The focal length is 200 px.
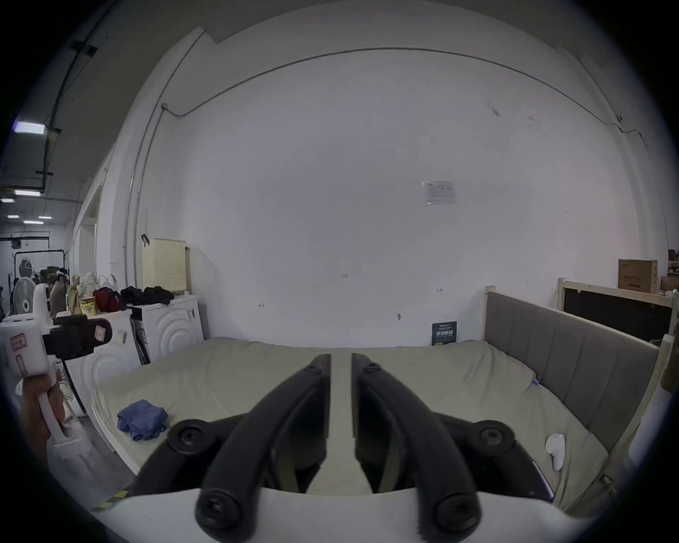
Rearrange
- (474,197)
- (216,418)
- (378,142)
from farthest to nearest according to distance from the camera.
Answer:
(378,142)
(474,197)
(216,418)

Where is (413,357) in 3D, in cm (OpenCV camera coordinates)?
(41.3, 47.6, 100.6)

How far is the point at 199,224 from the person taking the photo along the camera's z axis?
1530mm

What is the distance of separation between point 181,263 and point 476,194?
7.971 feet

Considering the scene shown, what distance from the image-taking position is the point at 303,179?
133.1cm

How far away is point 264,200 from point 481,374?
1710mm

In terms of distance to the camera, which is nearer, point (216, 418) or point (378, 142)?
point (216, 418)

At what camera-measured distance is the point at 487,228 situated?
43.49 inches

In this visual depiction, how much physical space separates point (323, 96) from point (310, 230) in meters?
1.207

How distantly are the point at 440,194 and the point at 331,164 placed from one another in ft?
2.567

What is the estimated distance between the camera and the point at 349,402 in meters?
0.668

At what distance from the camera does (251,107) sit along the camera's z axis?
4.577 ft

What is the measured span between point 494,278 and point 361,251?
946 mm

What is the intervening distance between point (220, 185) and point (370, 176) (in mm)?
1285

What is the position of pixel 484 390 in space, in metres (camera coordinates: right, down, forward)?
(0.565, 0.461, 0.558)

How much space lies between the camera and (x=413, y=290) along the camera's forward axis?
1.227 meters

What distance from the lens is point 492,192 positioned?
1078 millimetres

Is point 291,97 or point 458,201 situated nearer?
point 458,201

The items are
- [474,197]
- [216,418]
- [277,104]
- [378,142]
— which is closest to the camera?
[216,418]

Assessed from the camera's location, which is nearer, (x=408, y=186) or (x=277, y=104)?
(x=408, y=186)

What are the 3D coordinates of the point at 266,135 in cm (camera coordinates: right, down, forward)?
(-61.7, -114.5, 137.3)

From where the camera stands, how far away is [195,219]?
154.3 cm

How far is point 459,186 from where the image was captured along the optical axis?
1133 mm
